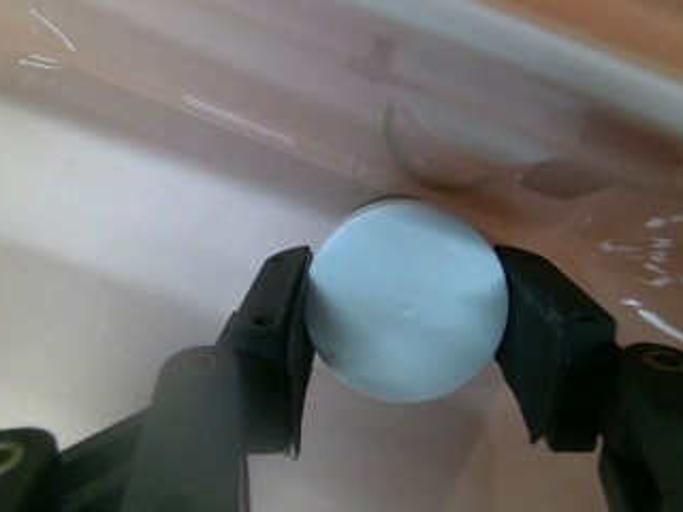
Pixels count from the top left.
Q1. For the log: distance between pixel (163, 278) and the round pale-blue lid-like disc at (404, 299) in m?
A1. 0.105 m

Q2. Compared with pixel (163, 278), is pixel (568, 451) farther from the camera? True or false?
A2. False

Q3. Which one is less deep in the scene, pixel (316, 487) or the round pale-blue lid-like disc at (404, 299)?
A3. The round pale-blue lid-like disc at (404, 299)

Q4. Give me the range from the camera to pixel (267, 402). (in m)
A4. 0.075 m

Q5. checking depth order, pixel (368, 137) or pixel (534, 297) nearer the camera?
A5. Pixel (534, 297)

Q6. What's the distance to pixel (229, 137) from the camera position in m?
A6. 0.156 m

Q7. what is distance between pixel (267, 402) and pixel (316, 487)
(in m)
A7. 0.112 m

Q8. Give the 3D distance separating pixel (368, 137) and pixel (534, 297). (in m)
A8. 0.090 m

